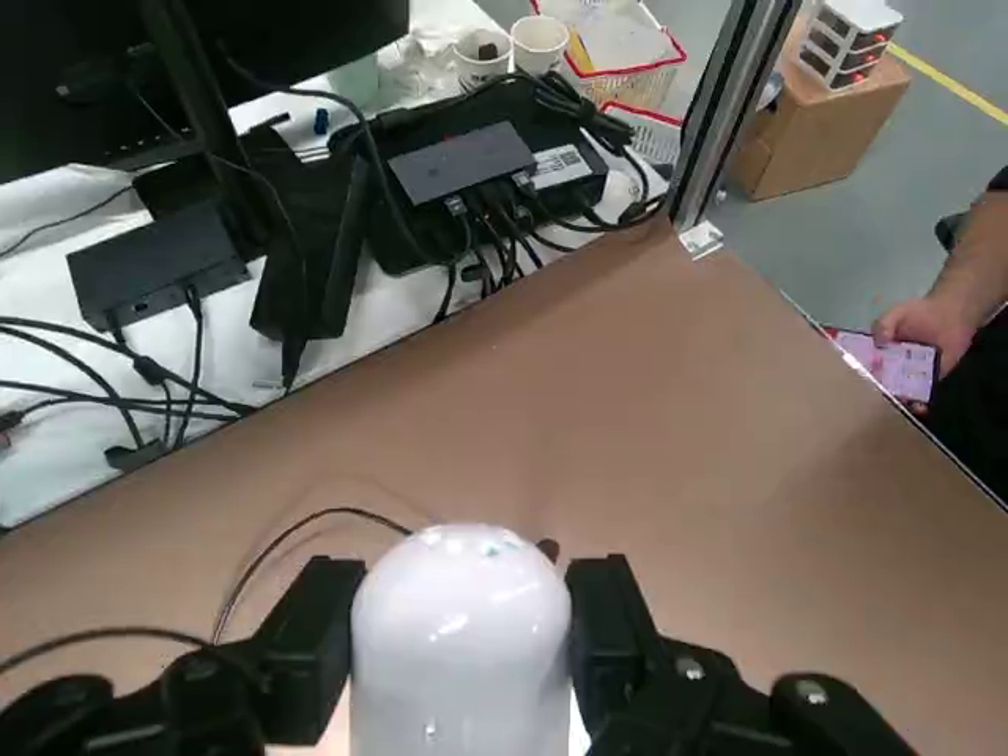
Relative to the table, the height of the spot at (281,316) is 3.2 centimetres.
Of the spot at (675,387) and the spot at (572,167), the spot at (572,167) is higher.
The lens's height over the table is 48.8 centimetres.
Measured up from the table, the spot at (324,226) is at 6.3 centimetres.
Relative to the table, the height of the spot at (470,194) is 5.5 centimetres.
